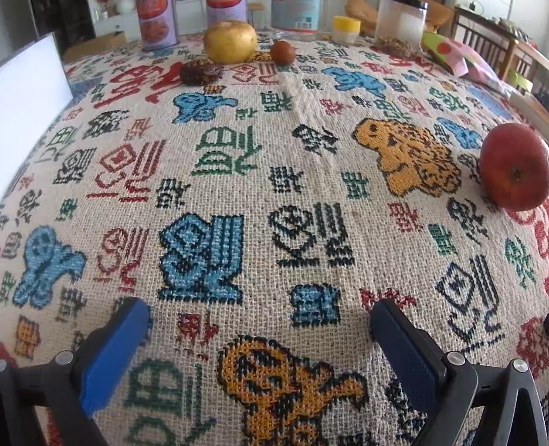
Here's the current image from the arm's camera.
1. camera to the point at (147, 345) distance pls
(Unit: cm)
9.8
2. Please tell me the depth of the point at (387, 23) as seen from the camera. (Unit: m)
0.331
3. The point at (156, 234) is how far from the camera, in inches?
5.2
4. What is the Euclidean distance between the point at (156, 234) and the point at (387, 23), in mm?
471
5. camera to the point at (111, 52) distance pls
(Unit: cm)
37.3
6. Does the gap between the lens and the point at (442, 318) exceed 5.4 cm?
Yes
